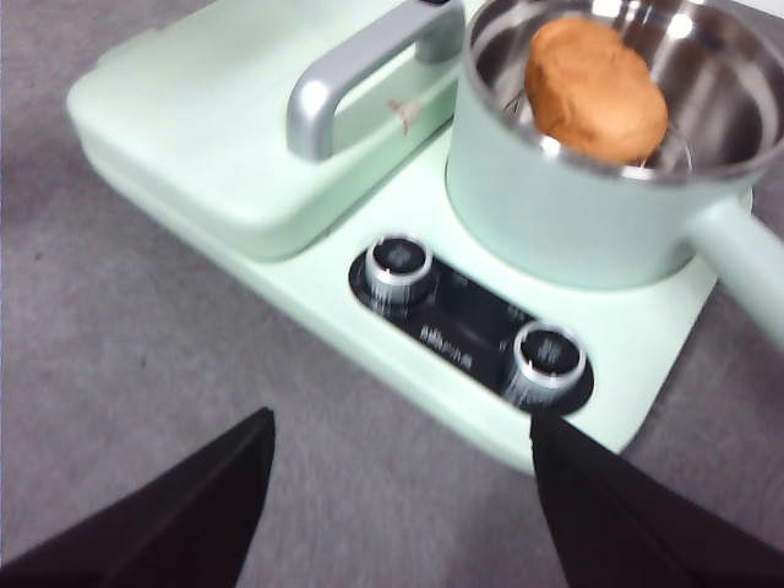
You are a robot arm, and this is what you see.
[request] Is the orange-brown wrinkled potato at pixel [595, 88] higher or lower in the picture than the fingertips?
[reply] In the picture, the orange-brown wrinkled potato at pixel [595, 88] appears higher than the fingertips.
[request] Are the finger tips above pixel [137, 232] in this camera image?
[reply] No.
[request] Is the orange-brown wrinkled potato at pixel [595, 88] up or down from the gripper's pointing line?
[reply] Shift up.
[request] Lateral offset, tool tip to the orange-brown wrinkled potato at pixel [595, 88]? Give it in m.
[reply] Looks like 0.092m right.
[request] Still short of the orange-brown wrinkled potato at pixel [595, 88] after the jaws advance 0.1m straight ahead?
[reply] Yes
